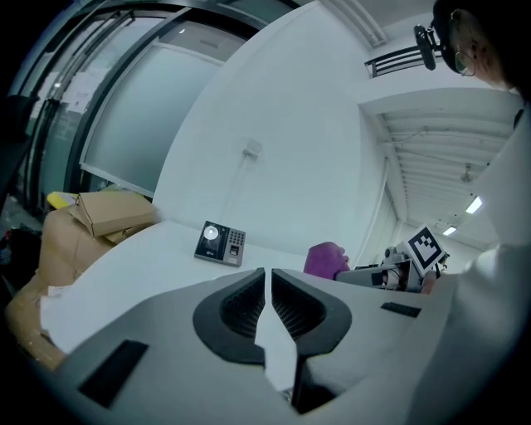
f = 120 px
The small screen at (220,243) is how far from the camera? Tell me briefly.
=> The depth of the small screen at (220,243) is 40.2cm.
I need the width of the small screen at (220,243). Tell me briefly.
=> The span of the small screen at (220,243) from edge to edge is 8.6cm.
